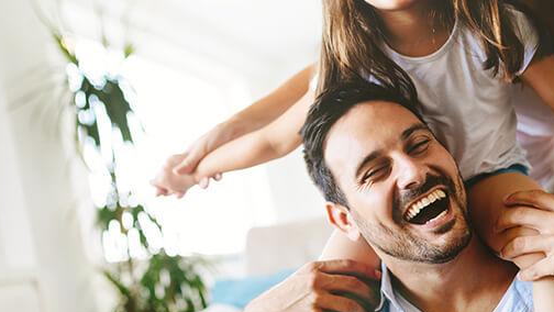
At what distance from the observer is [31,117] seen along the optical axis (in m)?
2.50

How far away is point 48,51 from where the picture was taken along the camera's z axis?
2534mm

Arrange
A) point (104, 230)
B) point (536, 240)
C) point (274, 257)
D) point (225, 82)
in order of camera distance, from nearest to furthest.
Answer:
point (536, 240) < point (225, 82) < point (274, 257) < point (104, 230)

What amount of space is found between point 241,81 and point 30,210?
1.19 metres

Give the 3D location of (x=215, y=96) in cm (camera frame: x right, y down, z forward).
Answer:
(-13, -13, 163)

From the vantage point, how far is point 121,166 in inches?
83.8

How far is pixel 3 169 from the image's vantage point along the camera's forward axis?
2.53m

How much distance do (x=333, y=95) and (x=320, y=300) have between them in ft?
1.15

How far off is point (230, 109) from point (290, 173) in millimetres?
222

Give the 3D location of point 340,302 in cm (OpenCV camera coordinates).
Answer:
(11, 25, 125)

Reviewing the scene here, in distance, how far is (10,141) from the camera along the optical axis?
8.11 feet

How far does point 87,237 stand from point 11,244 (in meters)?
0.24

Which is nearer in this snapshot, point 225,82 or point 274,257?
point 225,82

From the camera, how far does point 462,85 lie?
1.18 metres

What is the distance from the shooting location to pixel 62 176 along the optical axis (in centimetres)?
255

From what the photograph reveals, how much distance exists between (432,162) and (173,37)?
873 millimetres

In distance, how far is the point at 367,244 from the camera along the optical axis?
4.02 ft

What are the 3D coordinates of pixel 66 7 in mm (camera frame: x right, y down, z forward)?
(-592, -420, 2107)

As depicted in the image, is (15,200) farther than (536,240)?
Yes

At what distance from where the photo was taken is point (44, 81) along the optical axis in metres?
2.47

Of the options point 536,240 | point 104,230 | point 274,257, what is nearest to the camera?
point 536,240

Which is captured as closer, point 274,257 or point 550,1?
point 550,1

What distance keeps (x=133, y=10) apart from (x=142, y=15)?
3 cm
